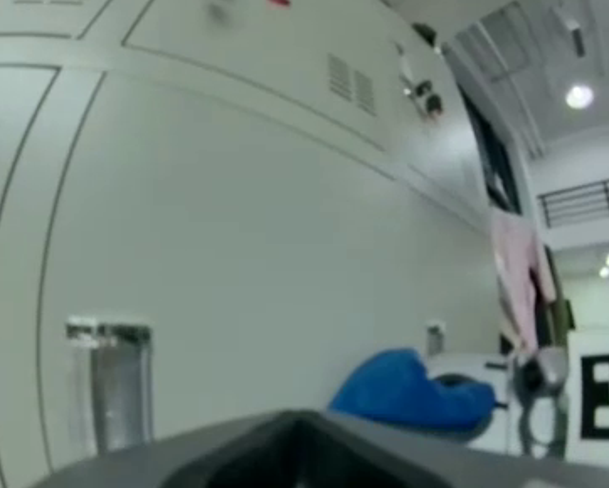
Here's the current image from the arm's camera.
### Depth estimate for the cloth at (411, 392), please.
about 0.118 meters

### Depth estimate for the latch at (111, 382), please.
about 0.093 meters

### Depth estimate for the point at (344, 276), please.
about 0.190 meters

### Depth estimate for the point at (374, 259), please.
about 0.214 meters

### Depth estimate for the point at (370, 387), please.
about 0.137 meters

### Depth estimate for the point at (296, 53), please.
about 0.226 meters

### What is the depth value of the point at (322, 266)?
about 0.181 meters

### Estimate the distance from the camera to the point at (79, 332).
about 0.091 meters

